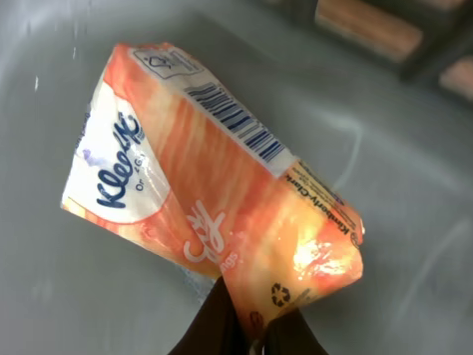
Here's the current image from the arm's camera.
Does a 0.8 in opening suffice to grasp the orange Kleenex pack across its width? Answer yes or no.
No.

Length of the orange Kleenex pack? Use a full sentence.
The actual length of the orange Kleenex pack is close to 2.9 in.

